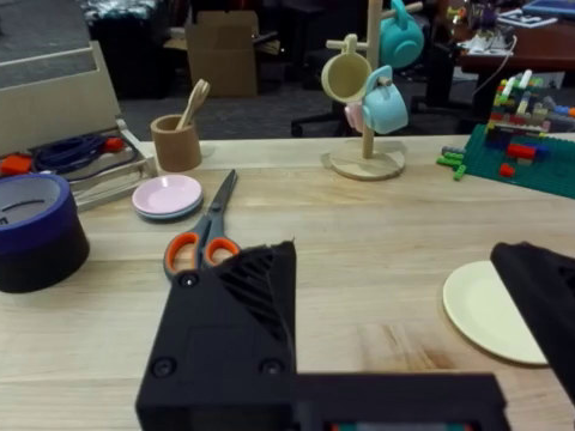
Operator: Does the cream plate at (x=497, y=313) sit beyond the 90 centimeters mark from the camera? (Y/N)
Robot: N
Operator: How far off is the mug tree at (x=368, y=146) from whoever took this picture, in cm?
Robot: 57.9 centimeters
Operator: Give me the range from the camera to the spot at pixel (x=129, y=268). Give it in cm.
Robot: 43.8 centimeters
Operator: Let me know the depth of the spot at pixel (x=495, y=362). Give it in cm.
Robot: 33.8 centimeters
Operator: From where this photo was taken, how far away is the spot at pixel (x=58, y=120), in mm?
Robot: 581 millimeters
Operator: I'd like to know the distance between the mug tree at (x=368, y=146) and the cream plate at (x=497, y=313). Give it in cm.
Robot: 27.9 centimeters
